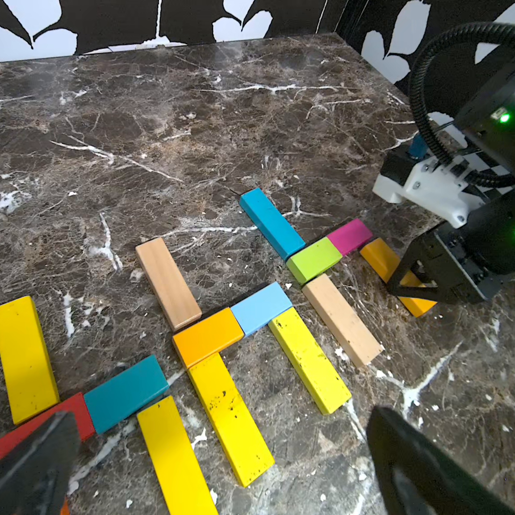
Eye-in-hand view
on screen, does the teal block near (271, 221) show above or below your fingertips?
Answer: Above.
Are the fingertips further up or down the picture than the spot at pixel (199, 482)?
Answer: Up.
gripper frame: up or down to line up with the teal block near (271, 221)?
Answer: Down.
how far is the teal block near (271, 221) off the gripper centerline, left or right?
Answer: 6.3 cm to the right.
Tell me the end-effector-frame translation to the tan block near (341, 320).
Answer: 12.6 cm to the right, 11.0 cm down, 18.1 cm forward.
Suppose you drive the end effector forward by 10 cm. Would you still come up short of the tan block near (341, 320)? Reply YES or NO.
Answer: YES.
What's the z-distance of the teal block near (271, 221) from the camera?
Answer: Approximately 35.3 cm.
